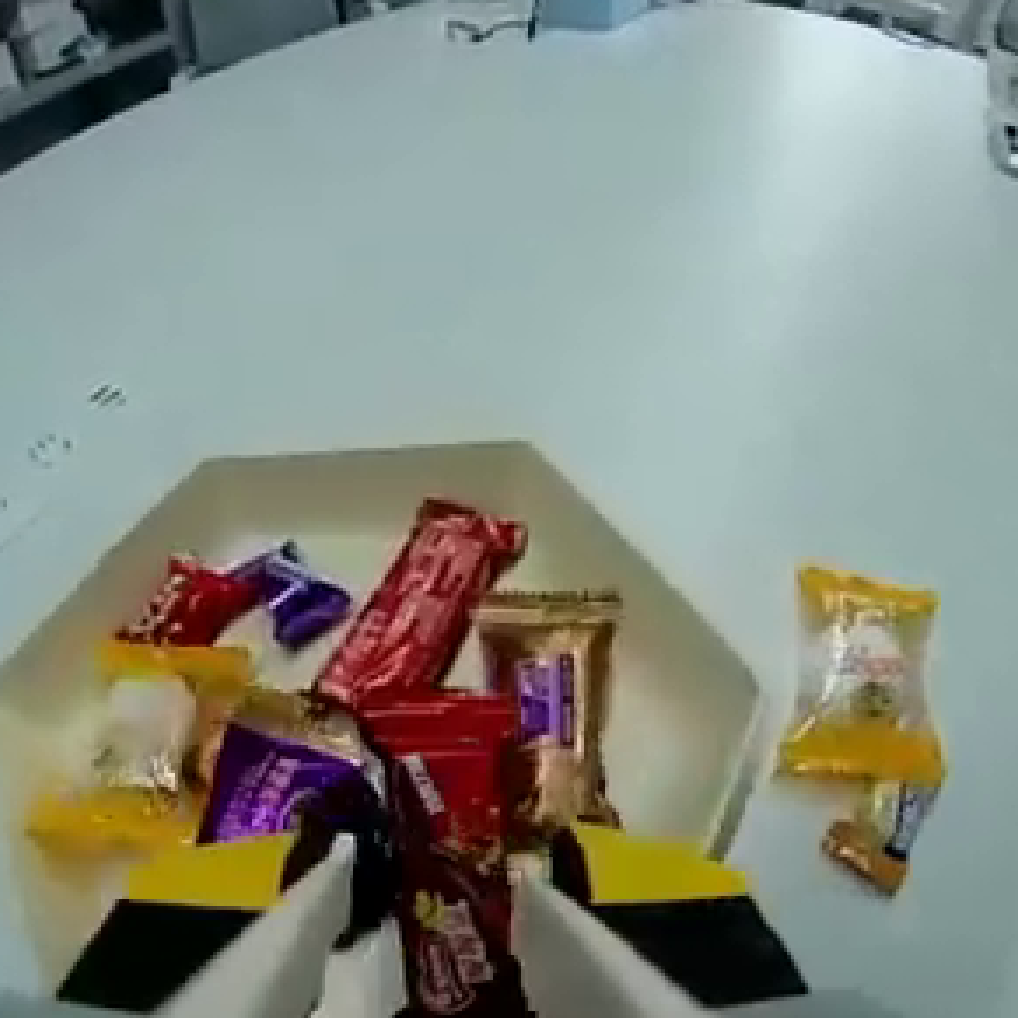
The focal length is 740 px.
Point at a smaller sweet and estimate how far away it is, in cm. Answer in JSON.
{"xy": [306, 603], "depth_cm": 22.3}
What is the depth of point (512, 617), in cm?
20.2
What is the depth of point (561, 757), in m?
0.172
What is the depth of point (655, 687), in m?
0.196
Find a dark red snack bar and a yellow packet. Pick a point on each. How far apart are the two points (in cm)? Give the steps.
Dark red snack bar: pixel (414, 620), depth ~ 20.7 cm
Yellow packet: pixel (865, 631), depth ~ 19.0 cm
Gap in the image plane ~ 13.4 cm
Depth gap = 20.7 - 19.0 = 1.7 cm
Distance = sqrt(gap in the image plane**2 + depth gap**2) = sqrt(13.4**2 + 1.7**2) = 13.5 cm
